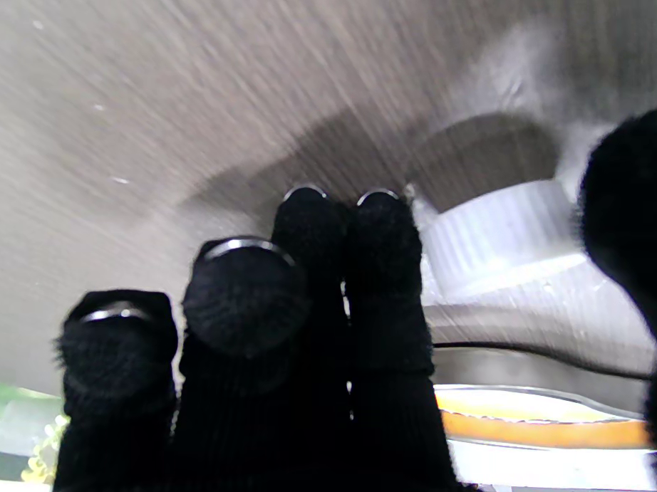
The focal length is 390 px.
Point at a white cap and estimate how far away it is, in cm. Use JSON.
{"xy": [498, 238], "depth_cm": 8.4}
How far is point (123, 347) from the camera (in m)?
0.071
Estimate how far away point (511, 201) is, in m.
0.085
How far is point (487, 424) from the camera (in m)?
0.272
